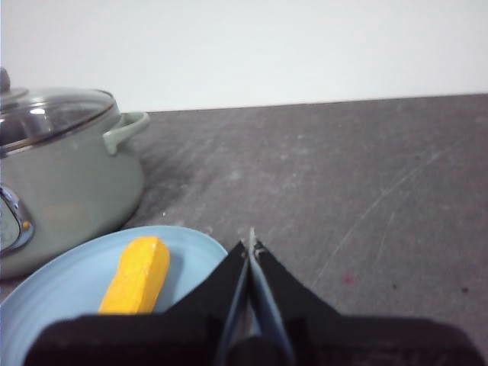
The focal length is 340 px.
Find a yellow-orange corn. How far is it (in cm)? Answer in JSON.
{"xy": [138, 277], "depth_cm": 27.6}
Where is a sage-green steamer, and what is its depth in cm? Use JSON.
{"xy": [62, 175], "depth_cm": 32.0}
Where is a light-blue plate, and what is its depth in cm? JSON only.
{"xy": [69, 278], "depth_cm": 32.7}
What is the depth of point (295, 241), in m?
0.351
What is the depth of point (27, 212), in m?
0.307
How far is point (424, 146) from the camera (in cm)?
49.7
